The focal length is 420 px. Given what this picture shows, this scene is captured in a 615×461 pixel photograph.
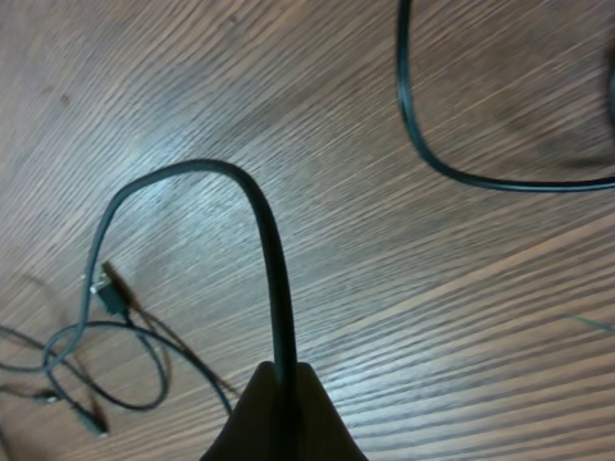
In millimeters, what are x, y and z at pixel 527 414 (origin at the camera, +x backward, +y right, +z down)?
(-182, 94, 79)

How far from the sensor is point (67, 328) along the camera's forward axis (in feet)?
0.92

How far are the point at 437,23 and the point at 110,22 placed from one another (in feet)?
0.45

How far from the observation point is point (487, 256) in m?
0.16

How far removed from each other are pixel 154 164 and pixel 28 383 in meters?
0.26

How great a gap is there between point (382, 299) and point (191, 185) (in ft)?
0.34

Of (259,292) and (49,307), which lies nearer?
(259,292)

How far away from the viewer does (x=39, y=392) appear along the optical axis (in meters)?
0.33

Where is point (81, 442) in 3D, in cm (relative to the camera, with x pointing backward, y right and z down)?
(-33.6, -18.9, 17.7)

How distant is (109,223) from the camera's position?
226mm

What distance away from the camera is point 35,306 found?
284mm

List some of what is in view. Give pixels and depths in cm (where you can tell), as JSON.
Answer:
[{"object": "knot", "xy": [87, 346], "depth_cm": 27.9}, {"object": "wire", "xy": [272, 243]}]

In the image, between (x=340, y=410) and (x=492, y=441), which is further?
(x=340, y=410)

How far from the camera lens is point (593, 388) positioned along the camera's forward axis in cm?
16.8

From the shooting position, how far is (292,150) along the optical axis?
17.2 cm

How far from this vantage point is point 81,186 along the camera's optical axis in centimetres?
22.3

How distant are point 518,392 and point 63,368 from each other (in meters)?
0.30

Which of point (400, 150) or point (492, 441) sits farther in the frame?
point (492, 441)
